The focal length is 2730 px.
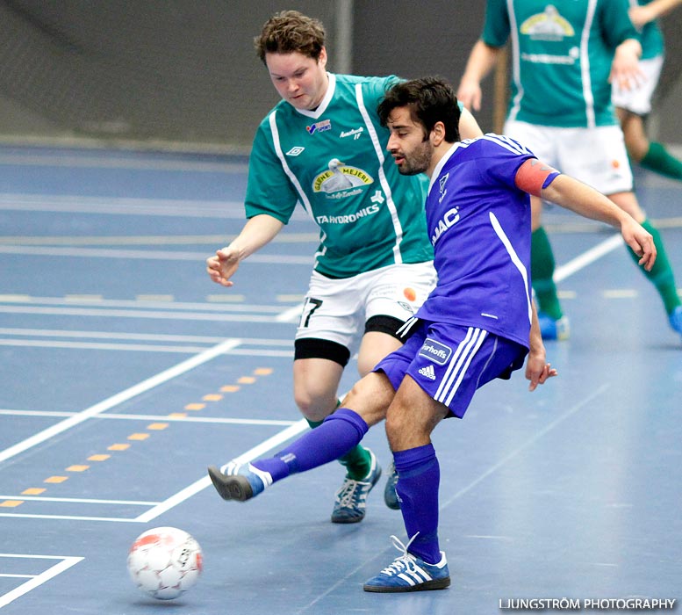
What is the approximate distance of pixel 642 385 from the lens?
48.1 ft

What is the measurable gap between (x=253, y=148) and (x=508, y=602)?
2.90 meters

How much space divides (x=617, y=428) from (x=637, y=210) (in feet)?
11.5

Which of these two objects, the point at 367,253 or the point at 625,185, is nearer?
the point at 367,253

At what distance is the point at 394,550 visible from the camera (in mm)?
9641

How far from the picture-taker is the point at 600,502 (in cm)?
1062

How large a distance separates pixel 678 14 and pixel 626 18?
68.2 ft

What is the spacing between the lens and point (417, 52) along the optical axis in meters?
38.2

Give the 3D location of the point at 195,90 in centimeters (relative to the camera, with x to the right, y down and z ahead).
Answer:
(-212, -314, 3975)

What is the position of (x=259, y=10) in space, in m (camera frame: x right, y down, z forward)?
(-1.18, -4.28, 39.44)

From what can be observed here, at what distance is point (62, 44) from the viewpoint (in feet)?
131

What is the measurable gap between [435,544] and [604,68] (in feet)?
28.4

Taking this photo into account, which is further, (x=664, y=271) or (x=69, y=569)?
(x=664, y=271)

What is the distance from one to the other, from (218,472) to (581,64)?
30.1 feet

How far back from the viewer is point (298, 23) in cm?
984

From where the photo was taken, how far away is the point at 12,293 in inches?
782

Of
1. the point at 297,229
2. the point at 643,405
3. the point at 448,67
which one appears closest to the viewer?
the point at 643,405

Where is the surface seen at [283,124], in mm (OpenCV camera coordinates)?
(-217, -695, 10391)

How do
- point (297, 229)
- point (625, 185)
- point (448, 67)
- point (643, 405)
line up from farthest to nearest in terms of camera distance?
point (448, 67), point (297, 229), point (625, 185), point (643, 405)

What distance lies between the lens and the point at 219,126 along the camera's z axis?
131 feet

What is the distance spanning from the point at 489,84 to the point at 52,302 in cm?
1898

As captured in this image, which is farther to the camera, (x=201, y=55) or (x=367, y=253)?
(x=201, y=55)

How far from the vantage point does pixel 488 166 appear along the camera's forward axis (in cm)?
865
